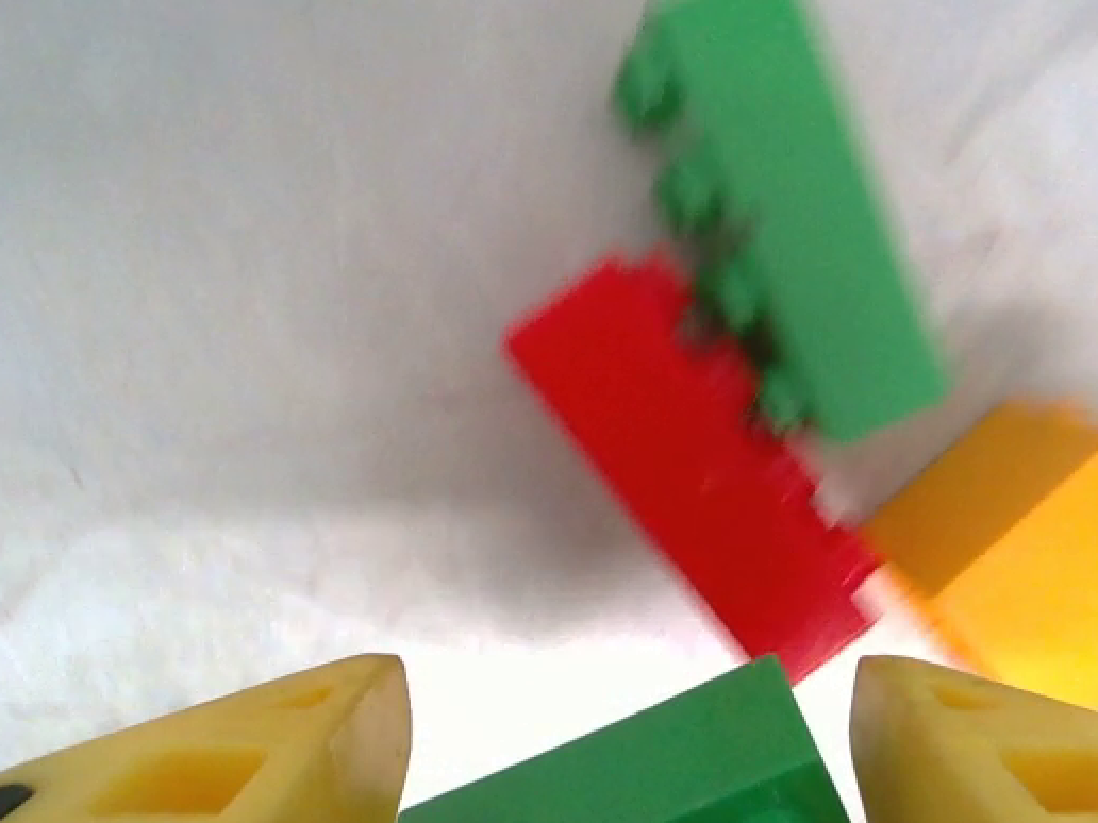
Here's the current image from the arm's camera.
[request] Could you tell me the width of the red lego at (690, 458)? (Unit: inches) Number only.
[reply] 0.8
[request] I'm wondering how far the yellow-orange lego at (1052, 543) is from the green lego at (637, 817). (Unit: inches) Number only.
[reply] 2.9
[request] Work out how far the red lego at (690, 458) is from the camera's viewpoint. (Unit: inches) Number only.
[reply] 4.3
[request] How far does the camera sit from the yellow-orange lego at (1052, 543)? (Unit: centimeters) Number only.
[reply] 11.7
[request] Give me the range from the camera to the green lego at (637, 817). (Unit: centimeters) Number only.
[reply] 8.0
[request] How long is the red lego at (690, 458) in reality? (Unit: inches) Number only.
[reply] 2.5
